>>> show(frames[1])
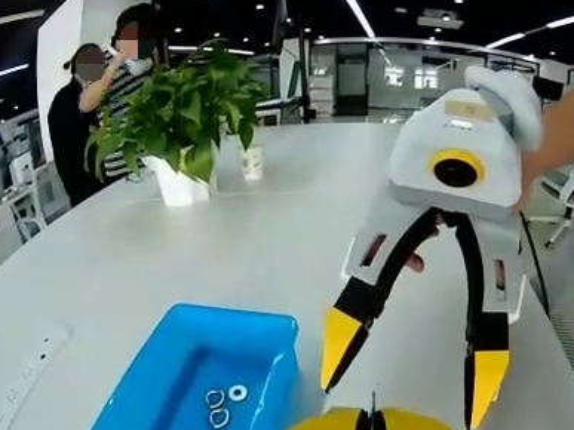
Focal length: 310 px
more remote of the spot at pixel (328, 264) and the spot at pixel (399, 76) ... spot at pixel (399, 76)
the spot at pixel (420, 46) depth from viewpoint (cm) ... 497
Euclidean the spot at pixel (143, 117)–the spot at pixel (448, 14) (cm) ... 561
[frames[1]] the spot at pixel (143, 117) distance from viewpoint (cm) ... 55
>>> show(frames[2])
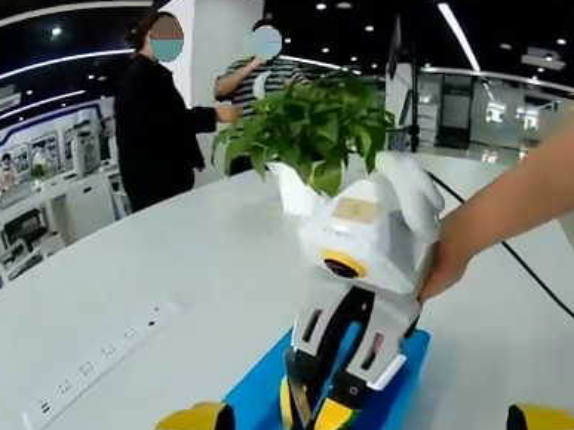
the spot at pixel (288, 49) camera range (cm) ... 500
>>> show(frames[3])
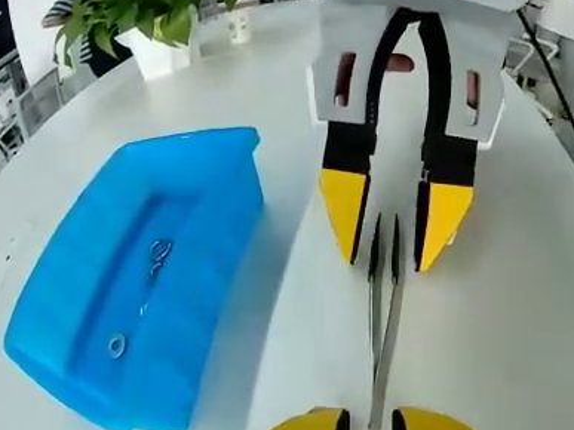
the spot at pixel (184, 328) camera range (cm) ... 12
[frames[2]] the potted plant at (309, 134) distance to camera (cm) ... 62
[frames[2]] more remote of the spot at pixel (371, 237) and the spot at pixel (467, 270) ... spot at pixel (467, 270)
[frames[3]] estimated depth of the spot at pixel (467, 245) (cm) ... 16
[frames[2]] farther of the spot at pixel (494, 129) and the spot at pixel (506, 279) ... spot at pixel (494, 129)
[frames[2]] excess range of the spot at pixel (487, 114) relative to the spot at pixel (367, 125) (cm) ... 423
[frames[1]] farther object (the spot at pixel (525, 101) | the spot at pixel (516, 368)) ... spot at pixel (516, 368)
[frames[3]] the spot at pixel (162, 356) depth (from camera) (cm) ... 11
